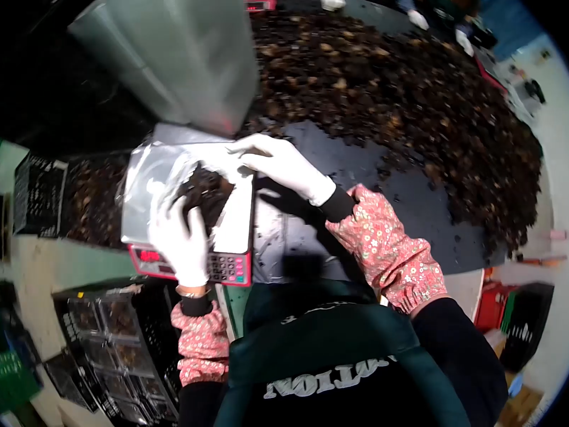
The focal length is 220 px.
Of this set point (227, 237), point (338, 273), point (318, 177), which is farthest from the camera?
point (338, 273)

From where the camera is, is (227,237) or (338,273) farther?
(338,273)

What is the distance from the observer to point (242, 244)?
40.4 centimetres

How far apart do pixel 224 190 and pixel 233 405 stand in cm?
33.5

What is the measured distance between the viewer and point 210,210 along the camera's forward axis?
361mm

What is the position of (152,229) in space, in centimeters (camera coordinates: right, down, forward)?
(-22.9, 2.6, 32.9)

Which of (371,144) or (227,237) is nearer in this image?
(227,237)

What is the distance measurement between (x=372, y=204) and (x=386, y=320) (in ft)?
0.513

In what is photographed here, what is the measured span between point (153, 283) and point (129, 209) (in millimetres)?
203

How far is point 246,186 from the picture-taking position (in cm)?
41.1

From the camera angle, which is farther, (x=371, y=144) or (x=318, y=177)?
(x=371, y=144)

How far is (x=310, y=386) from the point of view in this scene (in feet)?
0.572

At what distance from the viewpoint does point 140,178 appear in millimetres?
391

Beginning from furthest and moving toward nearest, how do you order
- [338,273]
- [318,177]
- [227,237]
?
1. [338,273]
2. [227,237]
3. [318,177]

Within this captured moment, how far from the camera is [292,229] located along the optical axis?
51.2 cm

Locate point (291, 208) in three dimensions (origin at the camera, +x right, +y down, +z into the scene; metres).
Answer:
(0.017, -0.013, 0.528)

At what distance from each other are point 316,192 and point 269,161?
78 millimetres

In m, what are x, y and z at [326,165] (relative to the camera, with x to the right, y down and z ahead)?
(0.106, -0.119, 0.528)

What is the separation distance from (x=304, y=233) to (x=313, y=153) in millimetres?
200

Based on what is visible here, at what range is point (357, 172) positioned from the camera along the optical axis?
53.8 cm

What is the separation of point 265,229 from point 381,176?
331 mm

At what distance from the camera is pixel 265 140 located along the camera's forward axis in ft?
0.976

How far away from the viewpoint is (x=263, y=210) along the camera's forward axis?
0.513m
